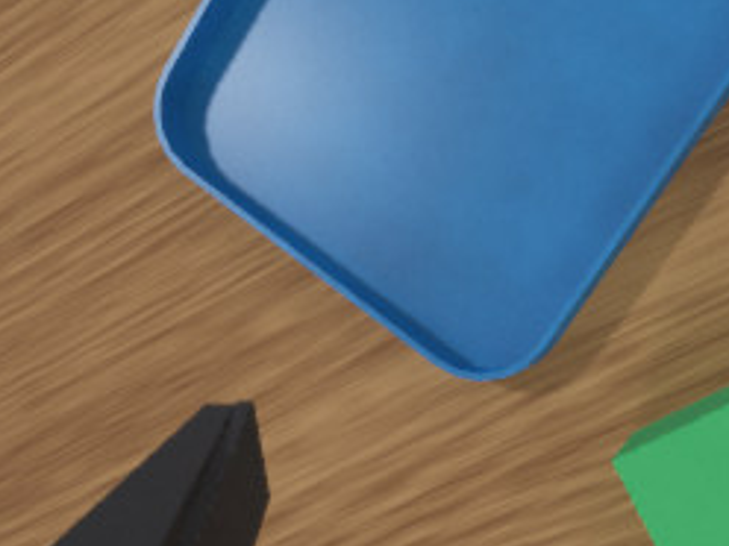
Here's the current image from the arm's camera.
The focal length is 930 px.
Prompt: Please compare the tray at 510,16 and pixel 715,485 and say which is nearer to the camera. Reply in plain English.
Response: Between pixel 715,485 and the tray at 510,16, the nearer to the camera turns out to be pixel 715,485.

Prompt: Say the depth of pixel 113,118. Reply in plain English.
Response: In camera coordinates, pixel 113,118 has a depth of 0.370m.

Prompt: Which one is less deep in the scene, pixel 10,195 or pixel 521,383? Reply in plain English.
Response: Of pixel 521,383 and pixel 10,195, the one nearer the lens is pixel 521,383.

